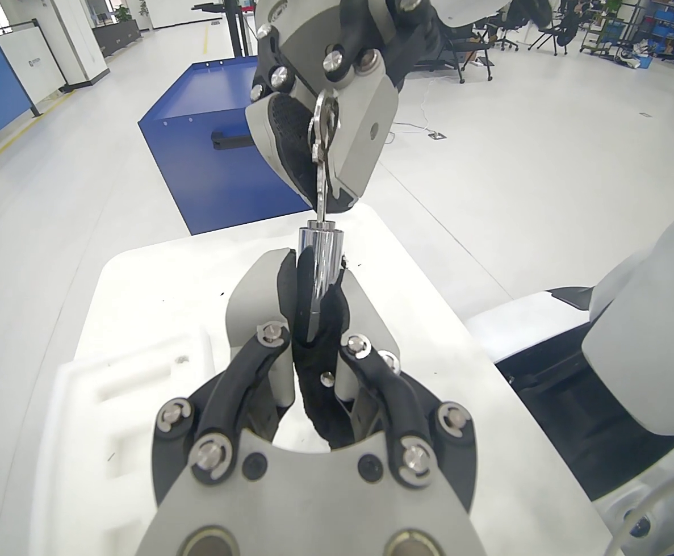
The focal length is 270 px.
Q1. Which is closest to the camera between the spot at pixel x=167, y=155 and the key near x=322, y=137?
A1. key near x=322, y=137

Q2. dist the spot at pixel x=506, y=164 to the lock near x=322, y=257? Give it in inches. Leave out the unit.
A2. 97.0

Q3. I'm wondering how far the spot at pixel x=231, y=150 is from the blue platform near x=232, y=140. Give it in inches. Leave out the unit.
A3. 1.3

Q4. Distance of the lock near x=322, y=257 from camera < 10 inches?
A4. yes

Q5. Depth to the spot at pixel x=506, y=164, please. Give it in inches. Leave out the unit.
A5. 81.2

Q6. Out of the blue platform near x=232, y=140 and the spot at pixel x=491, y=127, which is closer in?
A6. blue platform near x=232, y=140

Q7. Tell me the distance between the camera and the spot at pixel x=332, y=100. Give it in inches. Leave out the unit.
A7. 4.1

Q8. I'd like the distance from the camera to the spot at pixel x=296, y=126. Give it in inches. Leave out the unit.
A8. 4.5

